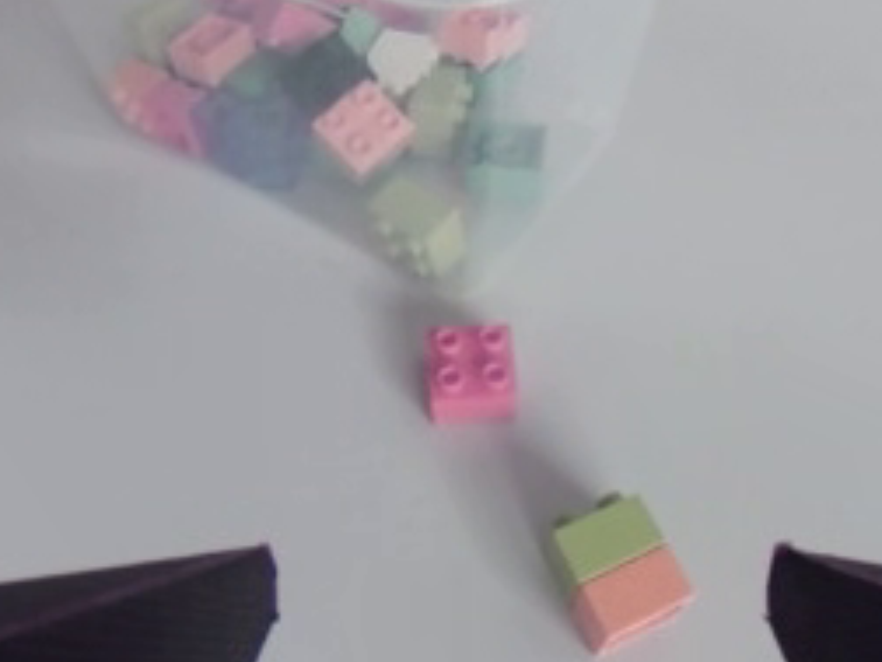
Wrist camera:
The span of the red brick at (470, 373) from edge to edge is 3.1 cm.
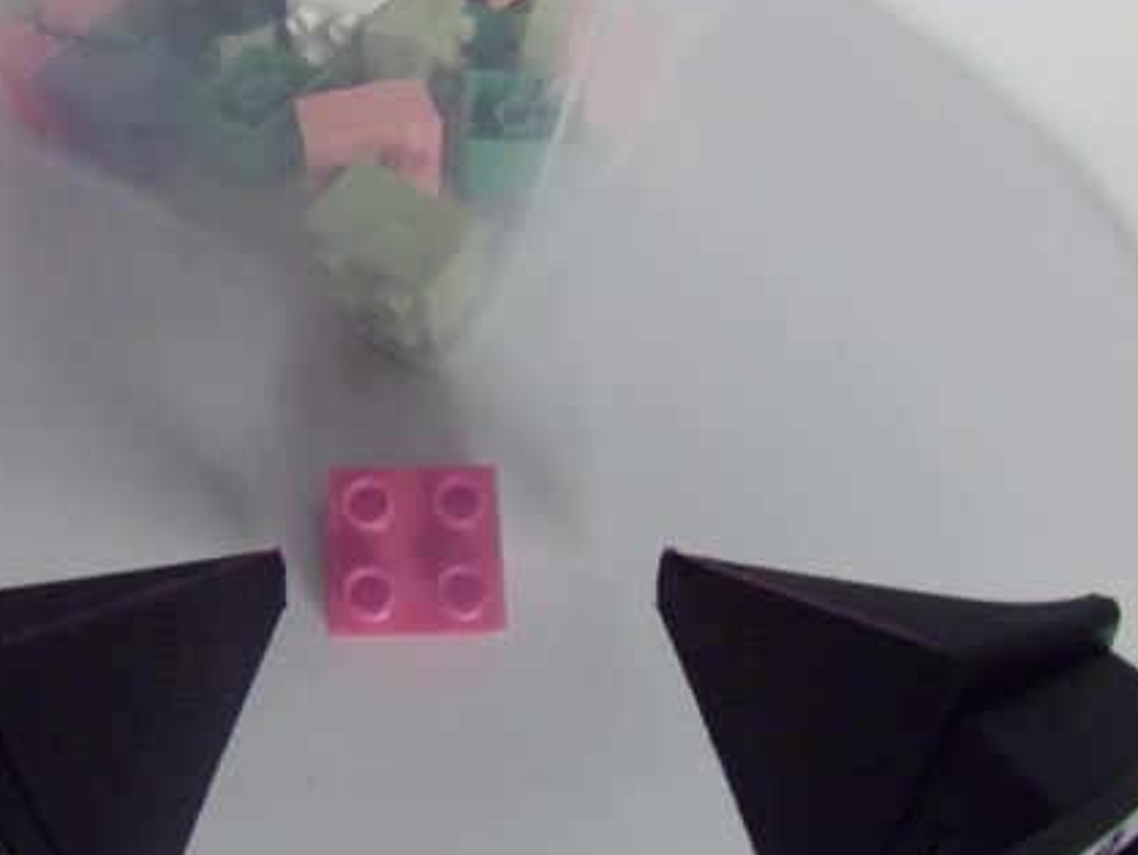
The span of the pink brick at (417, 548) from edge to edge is 3.1 cm.
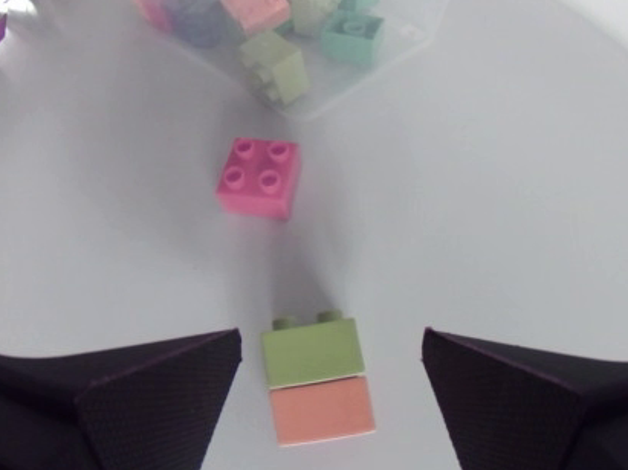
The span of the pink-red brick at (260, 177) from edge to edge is 3.3 cm.
